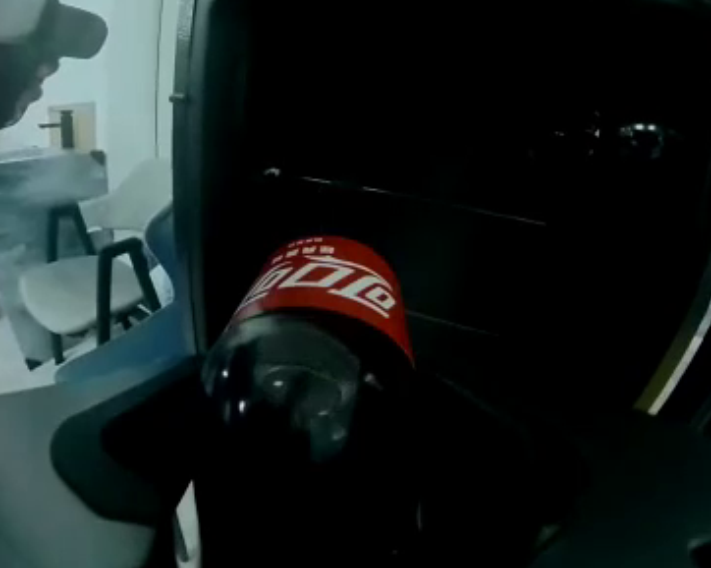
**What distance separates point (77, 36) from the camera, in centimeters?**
Approx. 7.1 centimeters

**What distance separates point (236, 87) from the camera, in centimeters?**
Approx. 18.0 centimeters

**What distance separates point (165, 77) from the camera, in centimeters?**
Approx. 87.0 centimeters

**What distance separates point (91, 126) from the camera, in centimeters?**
Approx. 80.0 centimeters

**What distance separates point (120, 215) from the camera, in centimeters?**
Approx. 86.1 centimeters

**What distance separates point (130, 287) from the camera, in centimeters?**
Approx. 73.8 centimeters

